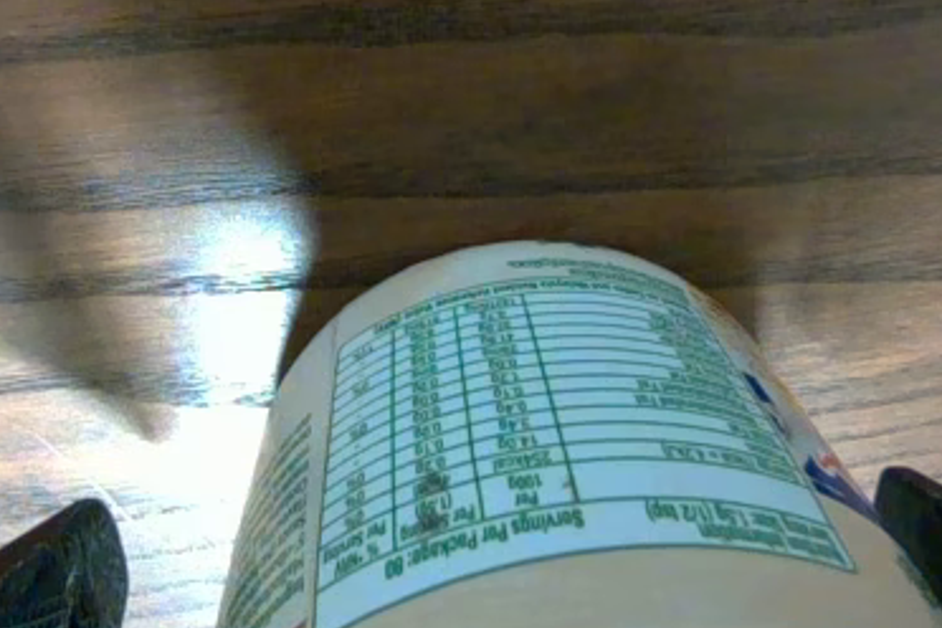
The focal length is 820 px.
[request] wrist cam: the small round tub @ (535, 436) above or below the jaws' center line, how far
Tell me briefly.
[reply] Just 29 millimetres up.
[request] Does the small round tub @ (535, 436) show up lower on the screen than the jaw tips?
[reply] No.
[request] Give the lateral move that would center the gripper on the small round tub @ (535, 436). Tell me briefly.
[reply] About 5 millimetres to the right, I think.
